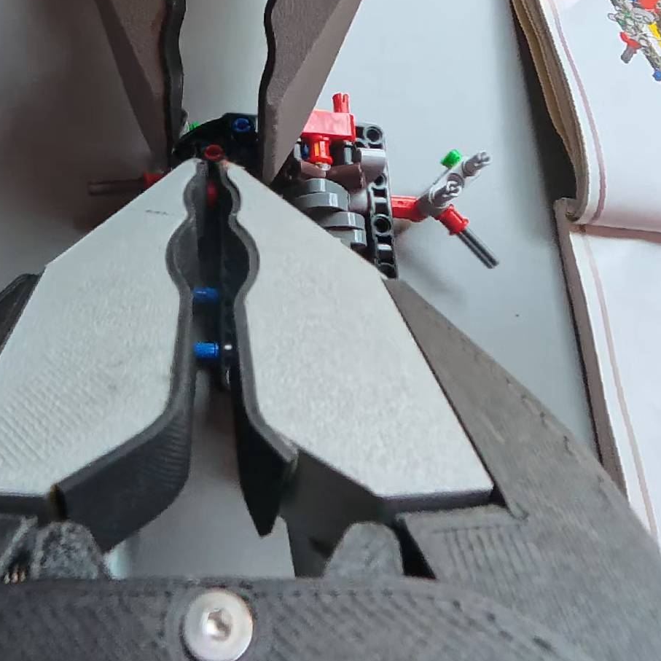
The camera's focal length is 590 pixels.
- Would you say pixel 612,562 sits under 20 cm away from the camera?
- yes
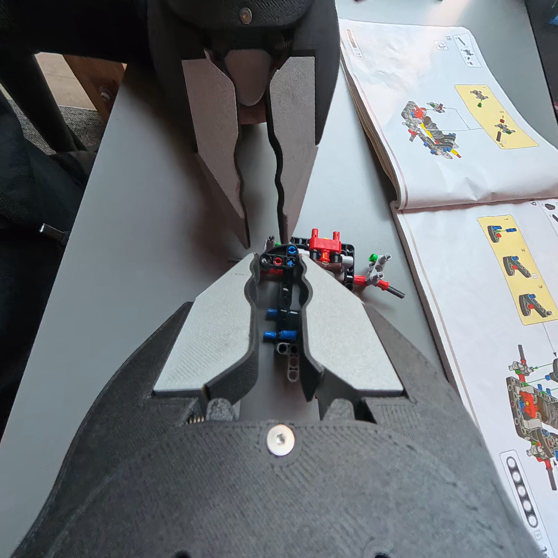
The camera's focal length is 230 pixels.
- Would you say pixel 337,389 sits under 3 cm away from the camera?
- no
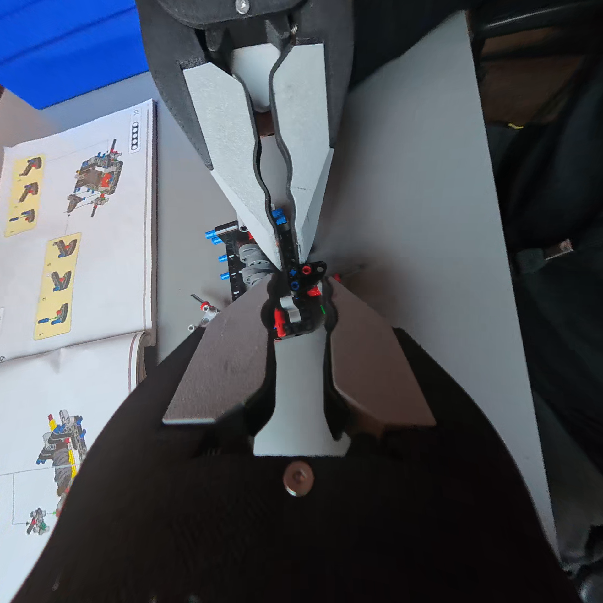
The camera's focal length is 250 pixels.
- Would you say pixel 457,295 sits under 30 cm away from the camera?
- yes
